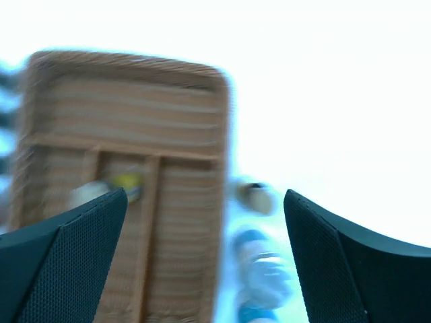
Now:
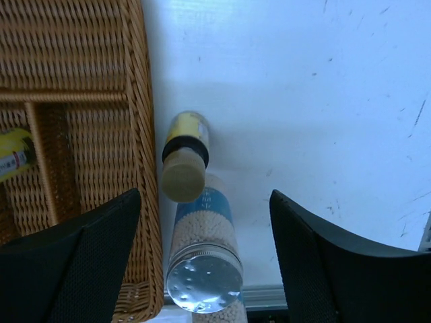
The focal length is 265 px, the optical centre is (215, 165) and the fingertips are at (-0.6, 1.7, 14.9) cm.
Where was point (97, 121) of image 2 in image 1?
[189, 177]
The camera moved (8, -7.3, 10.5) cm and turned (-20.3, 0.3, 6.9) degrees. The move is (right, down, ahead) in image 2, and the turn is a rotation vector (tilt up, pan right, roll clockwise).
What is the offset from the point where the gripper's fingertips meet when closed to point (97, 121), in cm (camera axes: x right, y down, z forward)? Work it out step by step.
Match in image 1: (189, 177)
Lens distortion: small
With the camera's turn undone = (189, 177) rotated by (20.3, -0.3, -6.9) degrees = (182, 84)
Shift in x = 182 - 97 = 85 px
Pixels from centre = 182 - 215 = -33 px
Depth = (focal length * move right - pixels from centre * move ahead) / shift = (265 * 8 - (-33) * 10.5) / 85 = (2120 - (-346.5)) / 85 = 2466.5 / 85 = 29.0 cm
Right of the camera ~ -13.1 cm
Down from the camera ~ -4.9 cm
From the fingertips = (right, down, depth) - fingertips = (-13.1, -4.9, 29.0) - (-0.6, 1.7, 14.9) = (-12.5, -6.6, 14.1) cm
Between the fingers? no
